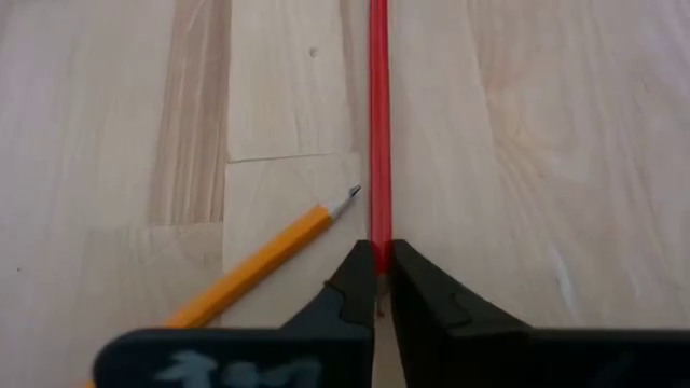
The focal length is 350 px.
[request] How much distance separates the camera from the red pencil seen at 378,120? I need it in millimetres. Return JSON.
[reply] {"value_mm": 108}
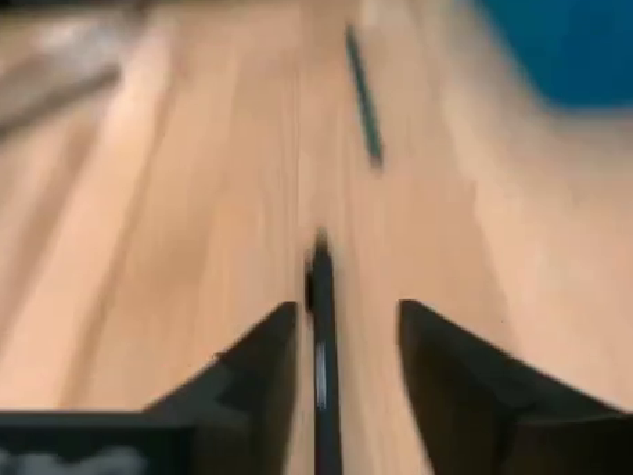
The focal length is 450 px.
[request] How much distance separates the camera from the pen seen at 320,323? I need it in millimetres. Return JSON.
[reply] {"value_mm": 187}
